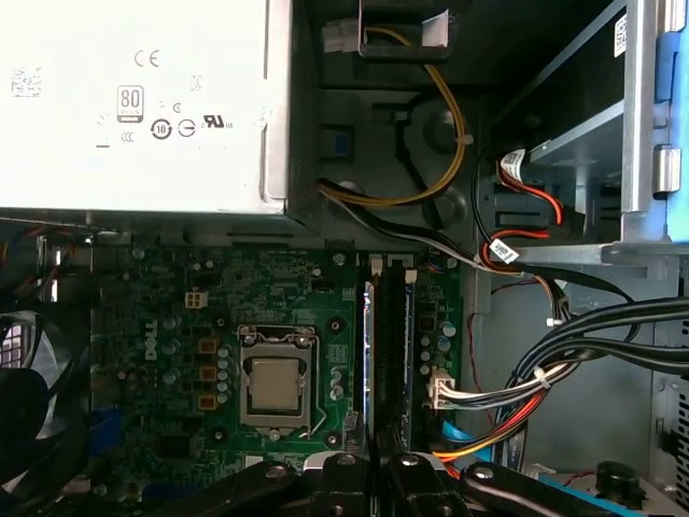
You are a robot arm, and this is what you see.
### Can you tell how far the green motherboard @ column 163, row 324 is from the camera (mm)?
Approx. 278 mm

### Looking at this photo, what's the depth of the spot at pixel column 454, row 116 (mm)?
Approx. 222 mm

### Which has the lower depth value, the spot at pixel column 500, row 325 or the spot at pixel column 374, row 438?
The spot at pixel column 374, row 438

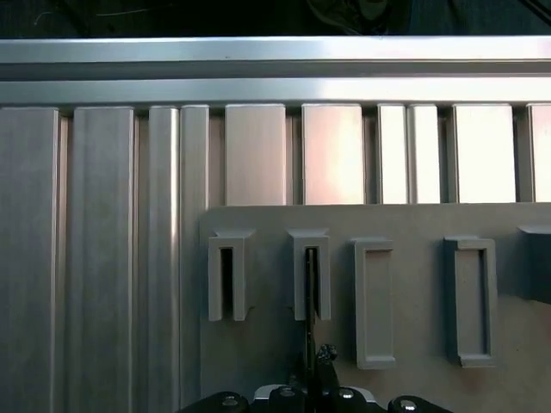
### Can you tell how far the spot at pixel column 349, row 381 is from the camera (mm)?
Approx. 167 mm

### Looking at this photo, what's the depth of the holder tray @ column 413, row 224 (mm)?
Approx. 168 mm

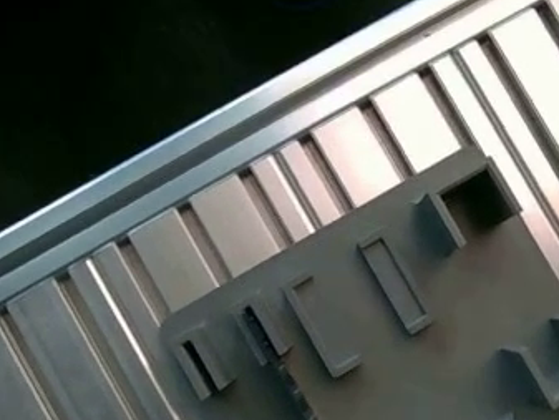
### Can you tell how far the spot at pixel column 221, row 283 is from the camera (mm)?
Approx. 376 mm

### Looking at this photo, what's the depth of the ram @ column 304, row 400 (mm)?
Approx. 349 mm

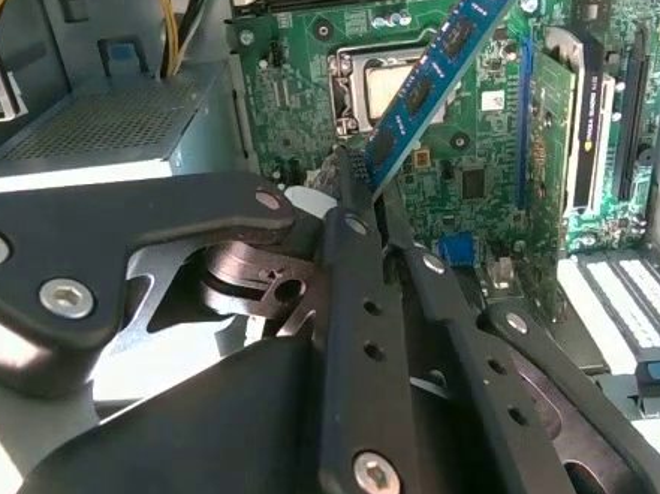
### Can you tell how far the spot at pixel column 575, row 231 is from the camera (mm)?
Approx. 393 mm

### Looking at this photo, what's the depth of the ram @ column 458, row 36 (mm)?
Approx. 153 mm

